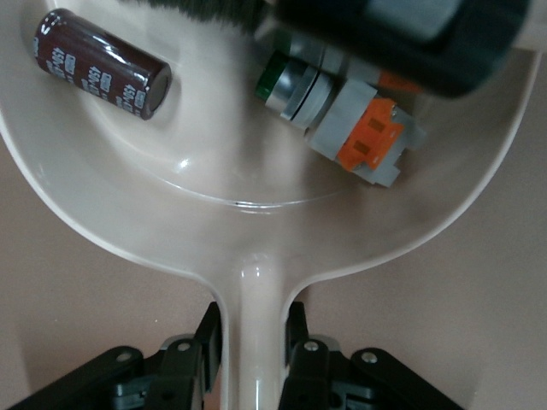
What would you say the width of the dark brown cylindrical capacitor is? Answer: 0.029 meters
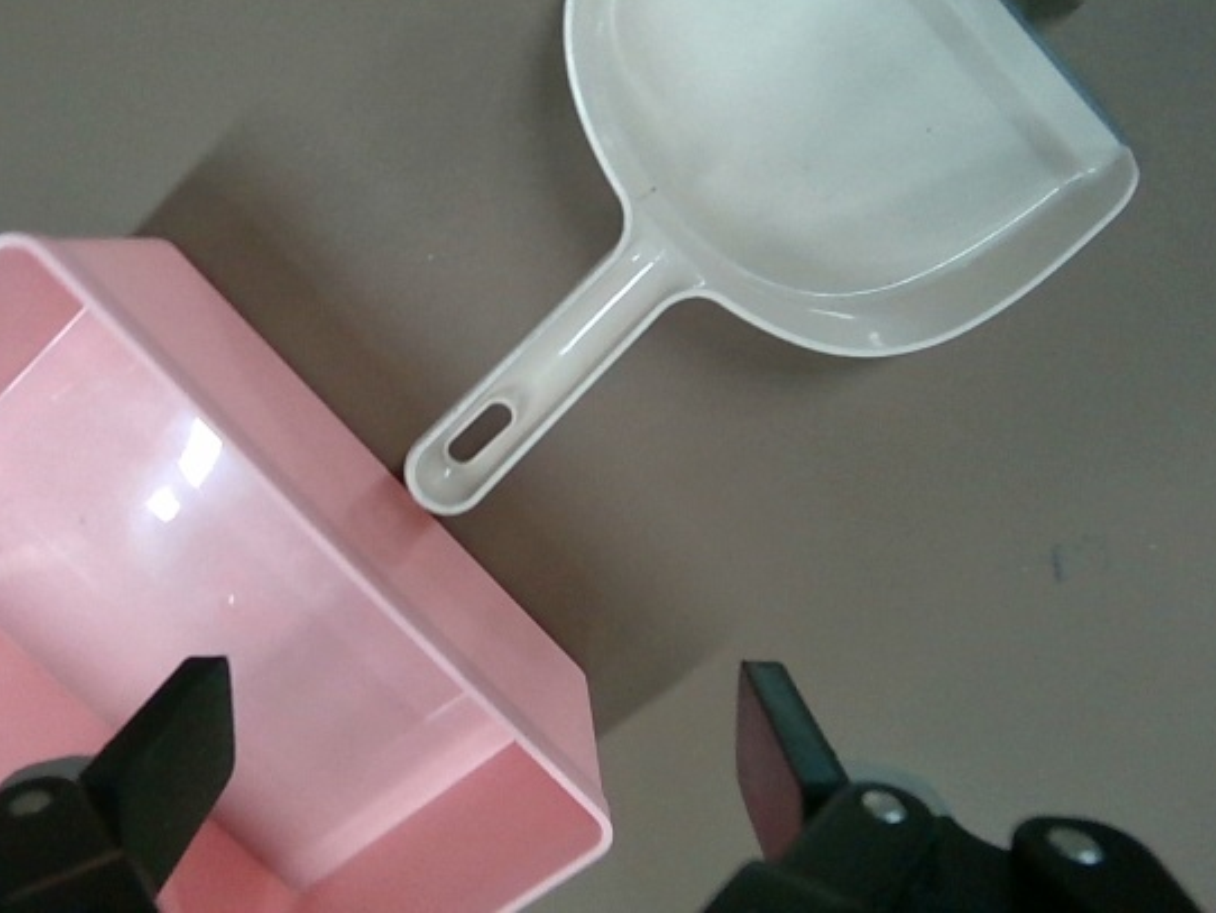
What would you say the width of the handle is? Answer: 0.028 meters
